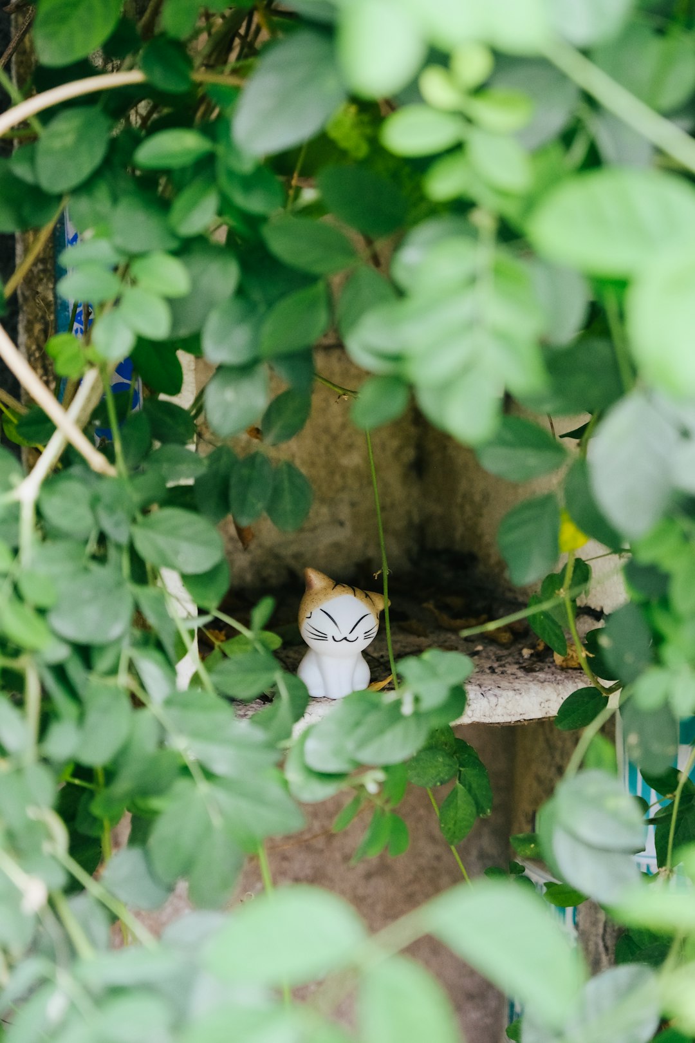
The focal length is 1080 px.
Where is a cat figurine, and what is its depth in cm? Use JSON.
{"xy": [336, 635], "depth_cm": 59.6}
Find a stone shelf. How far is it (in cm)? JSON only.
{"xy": [488, 684], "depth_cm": 62.3}
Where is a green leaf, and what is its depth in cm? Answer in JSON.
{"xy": [277, 939], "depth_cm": 27.6}
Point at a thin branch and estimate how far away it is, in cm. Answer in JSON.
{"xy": [60, 438], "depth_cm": 38.1}
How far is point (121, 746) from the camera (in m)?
0.36
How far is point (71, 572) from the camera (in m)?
0.37
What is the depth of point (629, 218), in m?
0.28
